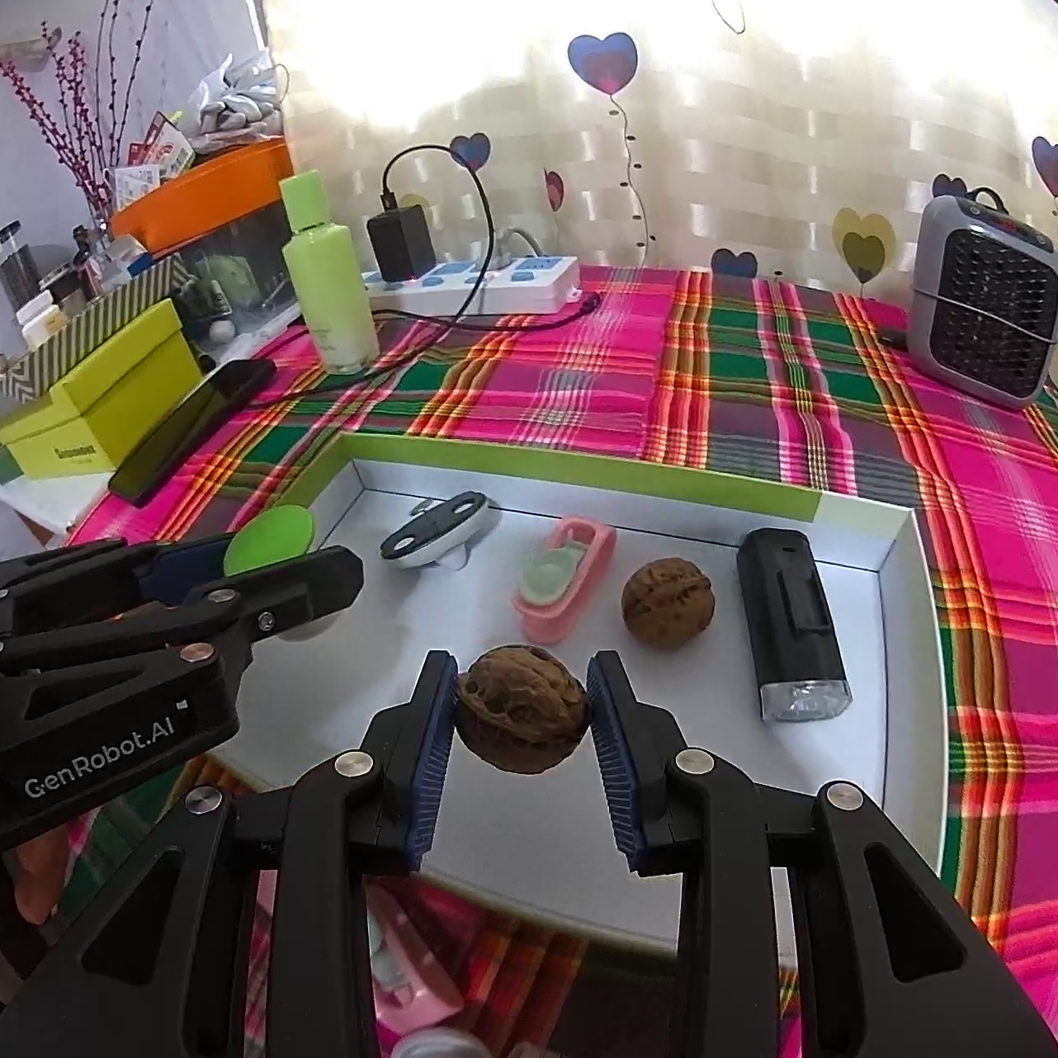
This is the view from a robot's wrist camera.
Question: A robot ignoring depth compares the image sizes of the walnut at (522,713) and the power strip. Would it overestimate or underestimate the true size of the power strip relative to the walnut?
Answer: Underestimate

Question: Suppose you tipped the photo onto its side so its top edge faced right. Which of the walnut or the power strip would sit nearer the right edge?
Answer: The power strip

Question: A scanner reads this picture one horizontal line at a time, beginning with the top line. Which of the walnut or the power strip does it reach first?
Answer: The power strip

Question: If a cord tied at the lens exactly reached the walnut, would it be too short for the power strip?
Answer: Yes

